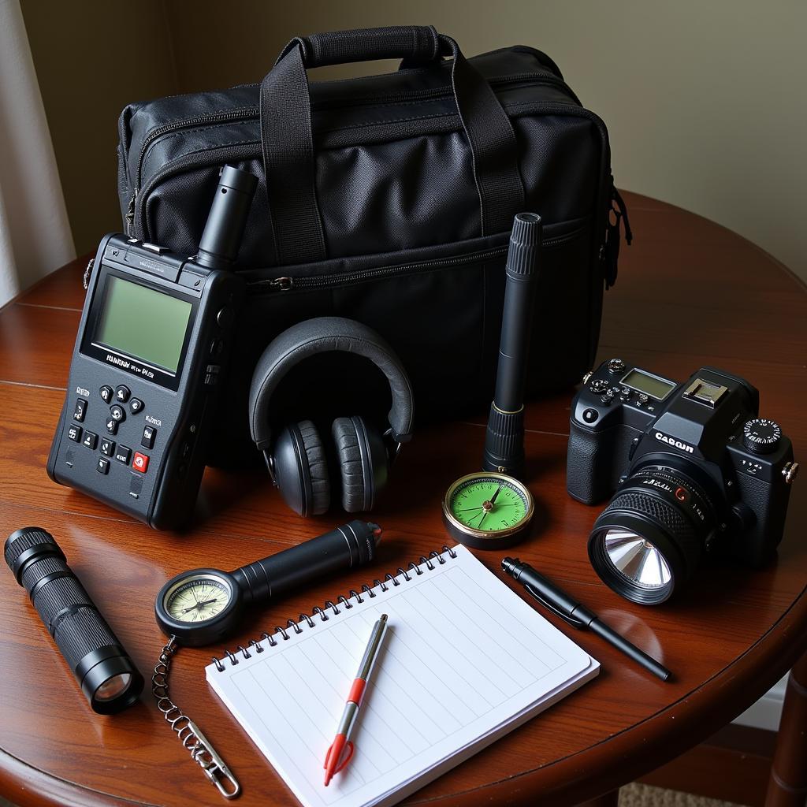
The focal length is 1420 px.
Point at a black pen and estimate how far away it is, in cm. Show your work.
Pixel: (576, 612)
Edges: (502, 561), (670, 677)
Size in the image = sqrt((670 - 502)^2 + (677 - 561)^2) = 204 px
Actual size ≈ 13.7 cm
Depth = focal length * actual size / size in the image = 1420 * 13.7 / 204 = 95.4 cm
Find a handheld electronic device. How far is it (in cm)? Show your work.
Pixel: (151, 366)
Edges: (109, 504), (228, 165)
Size in the image = sqrt((228 - 109)^2 + (504 - 165)^2) = 359 px
Actual size ≈ 25.7 cm
Depth = focal length * actual size / size in the image = 1420 * 25.7 / 359 = 101.7 cm
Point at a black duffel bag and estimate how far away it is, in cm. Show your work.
Pixel: (393, 204)
Edges: (123, 156), (615, 244)
Size in the image = sqrt((615 - 123)^2 + (244 - 156)^2) = 500 px
Actual size ≈ 37.9 cm
Depth = focal length * actual size / size in the image = 1420 * 37.9 / 500 = 107.6 cm
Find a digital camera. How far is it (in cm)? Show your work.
Pixel: (675, 474)
Edges: (596, 370), (750, 564)
Size in the image = sqrt((750 - 596)^2 + (564 - 370)^2) = 248 px
Actual size ≈ 16.8 cm
Depth = focal length * actual size / size in the image = 1420 * 16.8 / 248 = 96.2 cm
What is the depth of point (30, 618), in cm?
95.2
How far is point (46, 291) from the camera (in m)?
1.32
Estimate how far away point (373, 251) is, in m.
1.07
